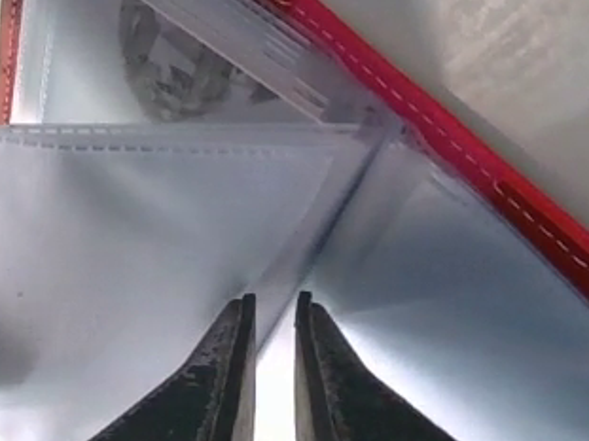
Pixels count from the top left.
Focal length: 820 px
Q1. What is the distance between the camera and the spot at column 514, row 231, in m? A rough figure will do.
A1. It's about 0.12 m away.

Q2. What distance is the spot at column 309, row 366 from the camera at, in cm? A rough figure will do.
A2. That's 11 cm.

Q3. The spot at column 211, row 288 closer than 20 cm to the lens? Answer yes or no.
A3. Yes.

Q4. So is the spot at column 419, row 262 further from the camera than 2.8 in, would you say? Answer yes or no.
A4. Yes.

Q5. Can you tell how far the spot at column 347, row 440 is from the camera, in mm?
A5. 83 mm, roughly.

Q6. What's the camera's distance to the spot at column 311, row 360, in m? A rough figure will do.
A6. Estimated at 0.11 m.

